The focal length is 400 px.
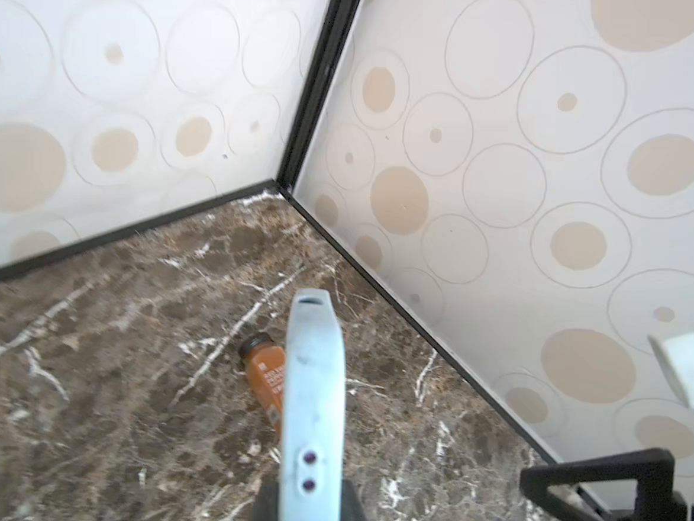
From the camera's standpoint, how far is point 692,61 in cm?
41.9

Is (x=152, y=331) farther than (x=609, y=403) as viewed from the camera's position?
No

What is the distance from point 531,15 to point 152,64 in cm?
42.9

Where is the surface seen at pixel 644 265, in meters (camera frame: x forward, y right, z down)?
(0.489, 0.331, 0.007)

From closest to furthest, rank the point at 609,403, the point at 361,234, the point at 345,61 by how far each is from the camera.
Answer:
the point at 609,403 → the point at 345,61 → the point at 361,234

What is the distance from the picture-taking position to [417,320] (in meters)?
0.701

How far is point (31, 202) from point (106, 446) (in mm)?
280

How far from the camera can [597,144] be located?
1.574 feet

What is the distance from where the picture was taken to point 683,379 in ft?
0.598

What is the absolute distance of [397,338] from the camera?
58.9cm

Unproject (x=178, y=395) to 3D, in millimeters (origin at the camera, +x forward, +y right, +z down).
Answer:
(406, -183, 137)

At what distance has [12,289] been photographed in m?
0.406

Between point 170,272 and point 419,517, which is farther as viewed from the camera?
point 170,272

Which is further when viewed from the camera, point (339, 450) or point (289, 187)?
point (289, 187)

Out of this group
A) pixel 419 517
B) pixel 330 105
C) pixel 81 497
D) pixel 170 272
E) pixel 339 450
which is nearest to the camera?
pixel 339 450

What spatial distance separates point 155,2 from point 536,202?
0.491 meters

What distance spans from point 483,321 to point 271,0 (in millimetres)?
514

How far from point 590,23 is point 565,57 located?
0.033 meters

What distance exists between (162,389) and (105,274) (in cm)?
16.4

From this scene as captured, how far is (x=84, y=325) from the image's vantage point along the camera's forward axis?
413 mm

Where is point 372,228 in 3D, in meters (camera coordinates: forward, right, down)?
(0.701, 0.039, -0.050)

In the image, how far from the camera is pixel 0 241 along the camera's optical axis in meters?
0.426

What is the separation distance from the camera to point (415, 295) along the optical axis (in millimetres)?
691
